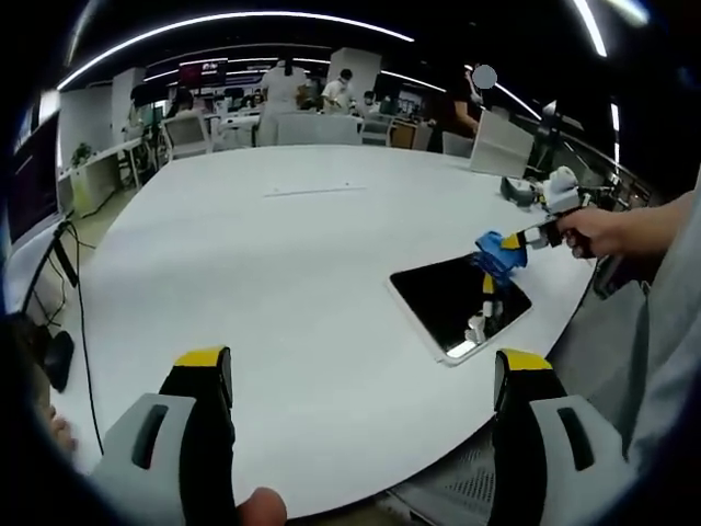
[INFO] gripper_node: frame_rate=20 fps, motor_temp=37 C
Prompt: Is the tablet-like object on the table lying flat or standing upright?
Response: It is lying flat on the table.

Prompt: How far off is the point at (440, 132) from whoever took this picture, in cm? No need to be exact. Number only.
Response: 150

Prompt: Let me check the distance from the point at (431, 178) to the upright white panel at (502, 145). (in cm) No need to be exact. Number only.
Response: 70

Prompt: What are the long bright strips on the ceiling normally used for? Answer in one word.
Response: Lighting

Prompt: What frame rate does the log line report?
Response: The log line reports a frame rate of 20 fps.

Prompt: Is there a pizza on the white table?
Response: No, there is no pizza on the table.

